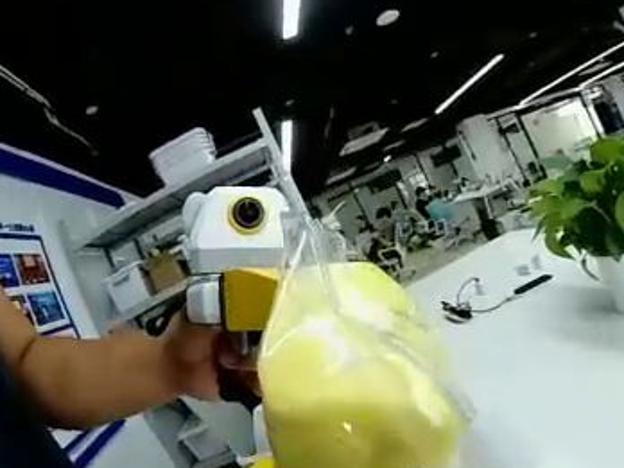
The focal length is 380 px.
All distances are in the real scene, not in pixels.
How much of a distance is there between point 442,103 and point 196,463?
19.497ft

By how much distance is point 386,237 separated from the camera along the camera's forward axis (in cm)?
590.0

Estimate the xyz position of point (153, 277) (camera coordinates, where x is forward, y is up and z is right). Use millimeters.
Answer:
(2132, -235, -961)

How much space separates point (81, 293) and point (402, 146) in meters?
5.243

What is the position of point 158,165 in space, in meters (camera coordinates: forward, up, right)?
(2.314, 0.465, -1.004)

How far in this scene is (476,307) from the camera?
3.163 ft

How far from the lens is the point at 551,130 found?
16.000 ft

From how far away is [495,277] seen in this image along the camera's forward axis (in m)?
1.134

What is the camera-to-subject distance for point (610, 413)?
1.078 ft

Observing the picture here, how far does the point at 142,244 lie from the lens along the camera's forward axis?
3.318 meters

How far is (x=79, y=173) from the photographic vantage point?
2.837 m

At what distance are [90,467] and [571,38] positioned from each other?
7.099m

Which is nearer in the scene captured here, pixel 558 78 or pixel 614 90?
pixel 614 90

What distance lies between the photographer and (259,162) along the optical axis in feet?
8.099

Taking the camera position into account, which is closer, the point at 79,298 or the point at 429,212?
the point at 79,298

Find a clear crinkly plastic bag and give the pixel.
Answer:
(354, 390)

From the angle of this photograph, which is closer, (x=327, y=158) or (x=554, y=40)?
(x=554, y=40)

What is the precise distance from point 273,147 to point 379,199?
4017 millimetres
